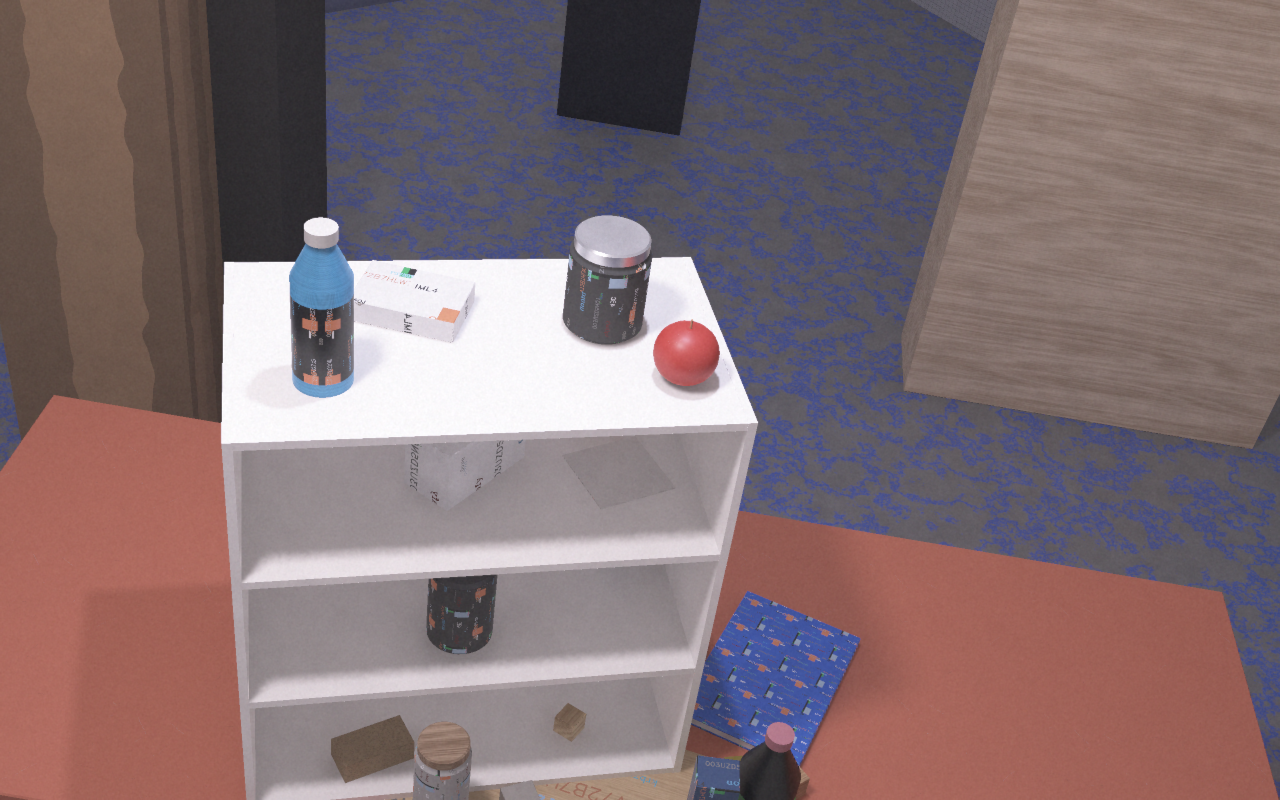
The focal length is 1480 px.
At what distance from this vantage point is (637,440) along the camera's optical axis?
1683mm

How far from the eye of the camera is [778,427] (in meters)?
3.375

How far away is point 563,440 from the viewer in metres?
1.670

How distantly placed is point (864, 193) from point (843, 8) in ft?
4.255

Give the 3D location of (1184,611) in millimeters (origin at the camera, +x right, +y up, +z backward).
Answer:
(777, -302, -2118)

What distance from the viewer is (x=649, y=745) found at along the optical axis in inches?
70.92

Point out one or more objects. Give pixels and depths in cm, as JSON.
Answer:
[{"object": "book", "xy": [771, 674], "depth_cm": 191.2}]

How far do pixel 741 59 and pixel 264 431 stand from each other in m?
3.744

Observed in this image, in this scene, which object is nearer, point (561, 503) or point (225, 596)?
point (561, 503)

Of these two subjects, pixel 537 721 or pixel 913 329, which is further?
pixel 913 329

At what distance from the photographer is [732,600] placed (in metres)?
2.025

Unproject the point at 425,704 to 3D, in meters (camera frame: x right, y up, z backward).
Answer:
(-0.261, -0.371, -1.808)

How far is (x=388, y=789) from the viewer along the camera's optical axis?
5.599ft

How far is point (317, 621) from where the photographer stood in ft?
5.428

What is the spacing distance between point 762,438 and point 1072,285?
769 millimetres

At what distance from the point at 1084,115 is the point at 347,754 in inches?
82.53

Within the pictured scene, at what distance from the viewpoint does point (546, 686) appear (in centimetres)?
185.3

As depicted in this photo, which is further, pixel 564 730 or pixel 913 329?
pixel 913 329
